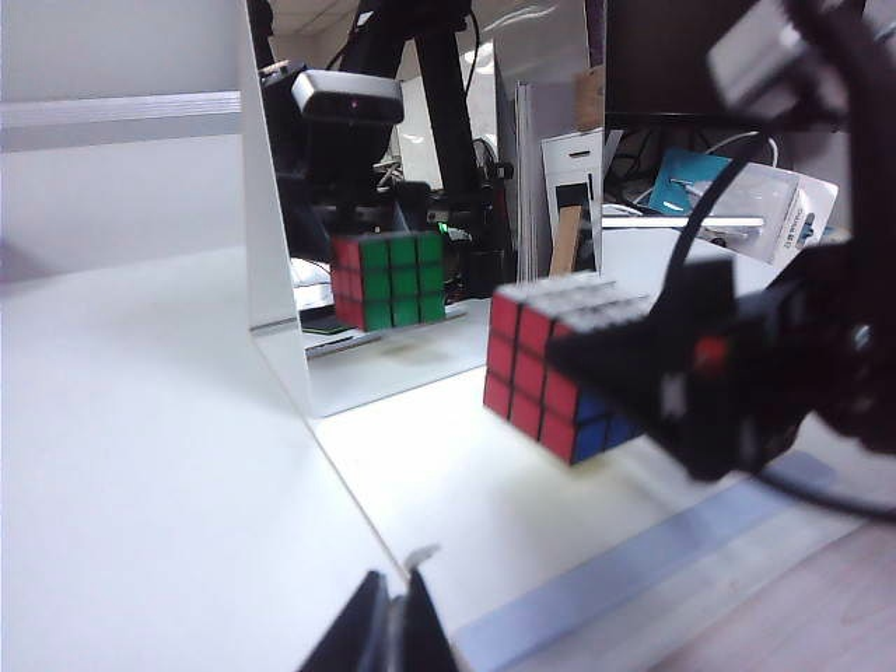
With 3 inches more along my pointing direction, would I still be short of the cube at 539,370? Yes or no?
yes
For alignment with the cube at 539,370, would you move the gripper left or right?
Right, no doubt.
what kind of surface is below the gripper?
it's a smooth white surface, with a mirror standing along part of it.
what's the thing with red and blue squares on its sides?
a rubik's cube
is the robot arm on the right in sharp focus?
no, it's blurry
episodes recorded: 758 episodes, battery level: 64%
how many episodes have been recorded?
758 episodes
